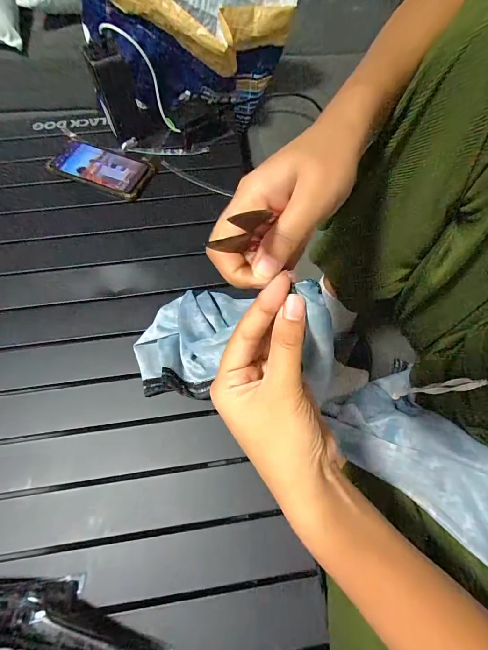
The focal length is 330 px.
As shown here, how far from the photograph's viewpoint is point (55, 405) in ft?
1.293

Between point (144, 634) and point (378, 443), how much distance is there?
306 millimetres

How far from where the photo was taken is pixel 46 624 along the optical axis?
292 mm

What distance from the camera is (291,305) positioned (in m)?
0.183

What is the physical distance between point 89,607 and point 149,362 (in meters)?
0.247

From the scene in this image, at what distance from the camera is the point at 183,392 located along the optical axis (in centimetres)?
39.8

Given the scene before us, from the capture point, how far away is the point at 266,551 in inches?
13.35

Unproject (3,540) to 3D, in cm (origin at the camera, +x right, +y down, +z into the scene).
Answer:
(-25.1, 22.5, 33.9)

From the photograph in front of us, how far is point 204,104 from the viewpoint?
0.628 m

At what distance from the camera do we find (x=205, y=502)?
0.357 m

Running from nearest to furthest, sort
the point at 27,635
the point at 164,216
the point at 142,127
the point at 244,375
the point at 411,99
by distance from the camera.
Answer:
the point at 244,375 → the point at 411,99 → the point at 27,635 → the point at 164,216 → the point at 142,127

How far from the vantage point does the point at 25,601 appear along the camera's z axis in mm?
302

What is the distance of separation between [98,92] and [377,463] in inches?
27.92

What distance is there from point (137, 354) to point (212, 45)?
1.540ft

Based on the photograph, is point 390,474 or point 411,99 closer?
point 411,99

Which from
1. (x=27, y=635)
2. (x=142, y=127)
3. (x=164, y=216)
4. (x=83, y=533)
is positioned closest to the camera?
(x=27, y=635)

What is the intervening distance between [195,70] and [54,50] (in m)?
0.463

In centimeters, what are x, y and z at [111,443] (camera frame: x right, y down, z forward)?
(-15.5, 13.9, 37.9)

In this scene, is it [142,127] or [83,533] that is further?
[142,127]

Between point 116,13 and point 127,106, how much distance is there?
132mm

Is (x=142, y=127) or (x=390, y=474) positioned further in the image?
(x=142, y=127)

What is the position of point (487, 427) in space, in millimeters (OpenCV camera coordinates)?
(255, 107, 341)

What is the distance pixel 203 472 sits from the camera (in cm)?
36.9
